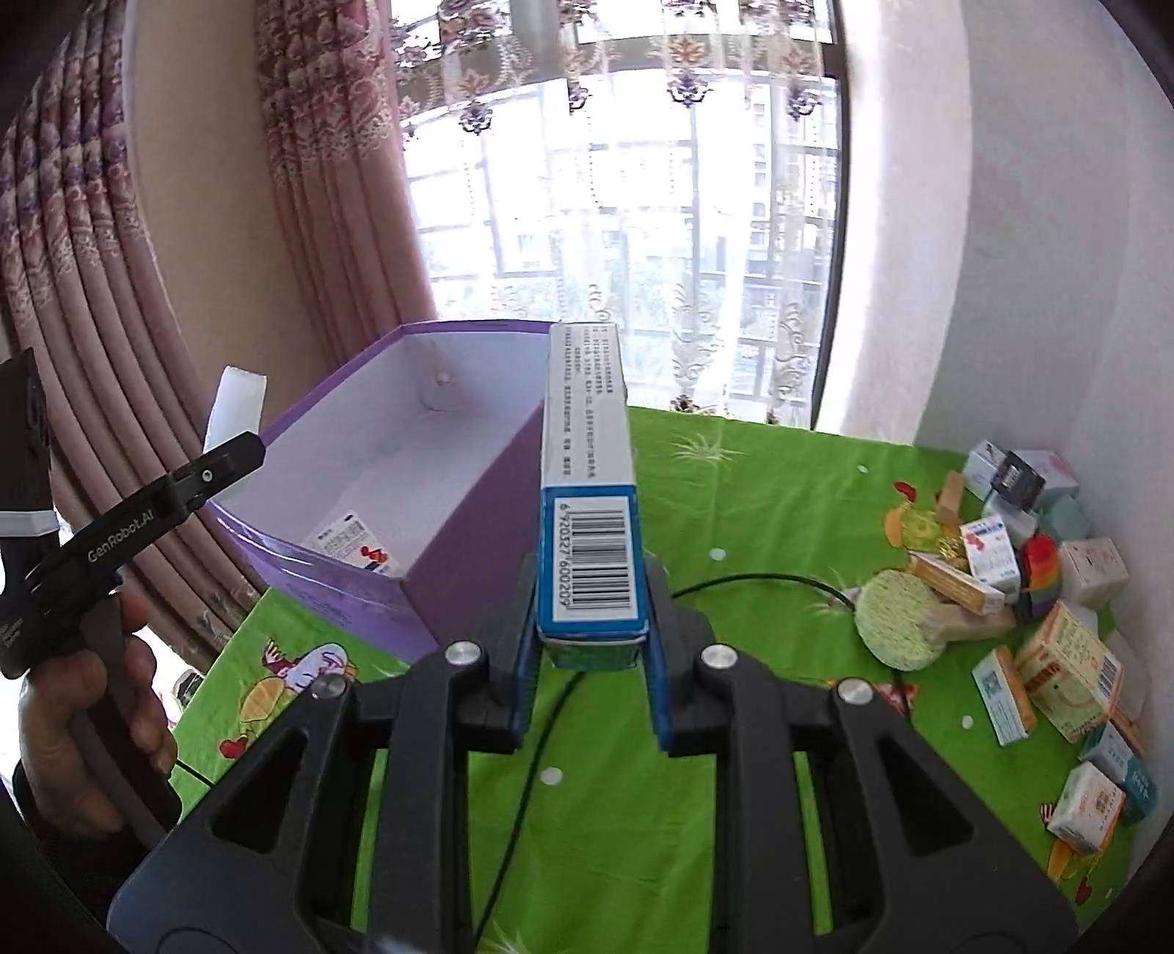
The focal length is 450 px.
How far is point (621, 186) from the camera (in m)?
0.654
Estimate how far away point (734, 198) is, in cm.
60.9
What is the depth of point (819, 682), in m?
0.236
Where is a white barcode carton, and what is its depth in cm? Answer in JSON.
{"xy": [593, 601], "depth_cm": 9.1}
